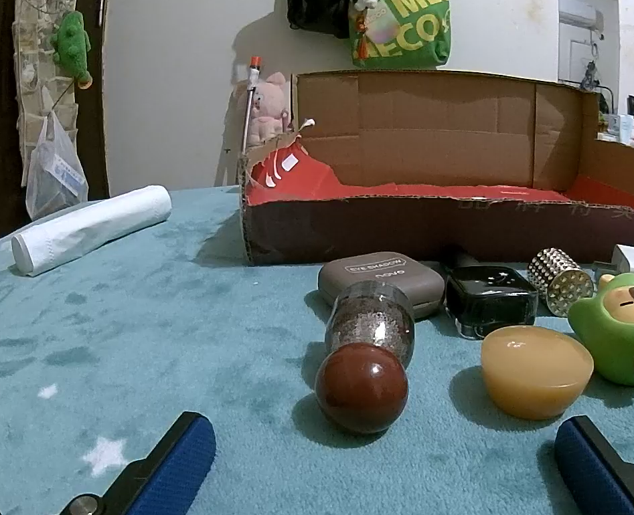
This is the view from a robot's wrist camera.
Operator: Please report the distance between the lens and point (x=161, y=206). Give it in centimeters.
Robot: 36.6 centimetres
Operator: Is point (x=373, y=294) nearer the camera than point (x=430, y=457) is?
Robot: no
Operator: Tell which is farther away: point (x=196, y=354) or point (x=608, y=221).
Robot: point (x=608, y=221)
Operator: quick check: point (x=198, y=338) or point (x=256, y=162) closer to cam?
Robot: point (x=198, y=338)
